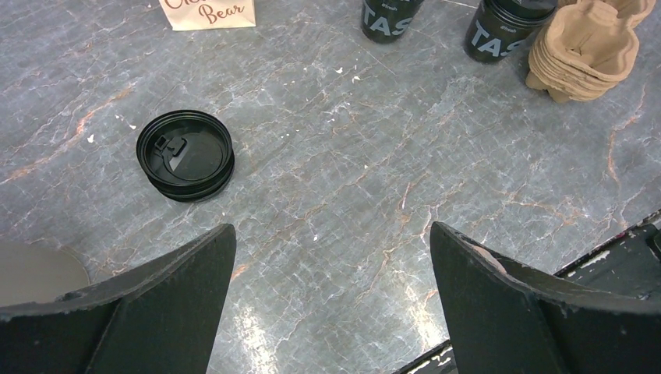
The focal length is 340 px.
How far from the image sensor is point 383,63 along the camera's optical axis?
1.523ft

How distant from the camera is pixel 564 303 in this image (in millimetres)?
64

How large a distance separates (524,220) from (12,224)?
0.579m

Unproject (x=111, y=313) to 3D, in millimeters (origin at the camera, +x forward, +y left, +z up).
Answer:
(66, 45, -25)

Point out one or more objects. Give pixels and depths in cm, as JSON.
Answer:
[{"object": "loose black lid", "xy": [185, 154], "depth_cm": 35.5}]

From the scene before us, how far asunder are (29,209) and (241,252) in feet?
0.770

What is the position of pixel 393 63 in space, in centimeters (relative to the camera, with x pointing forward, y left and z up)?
(46.6, -8.0, 17.3)

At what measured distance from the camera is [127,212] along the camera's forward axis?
371 mm

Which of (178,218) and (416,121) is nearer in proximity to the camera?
(178,218)

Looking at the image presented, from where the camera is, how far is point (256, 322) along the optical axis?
34.7 cm

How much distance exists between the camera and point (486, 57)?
461mm

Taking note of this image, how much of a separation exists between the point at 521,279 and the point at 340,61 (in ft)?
1.391

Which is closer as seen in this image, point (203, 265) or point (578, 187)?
point (203, 265)

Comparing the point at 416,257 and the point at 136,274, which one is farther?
the point at 416,257

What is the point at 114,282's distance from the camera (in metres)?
0.086

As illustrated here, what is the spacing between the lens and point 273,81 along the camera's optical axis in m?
0.439

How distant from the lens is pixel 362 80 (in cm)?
45.2

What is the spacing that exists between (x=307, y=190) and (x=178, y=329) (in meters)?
0.305
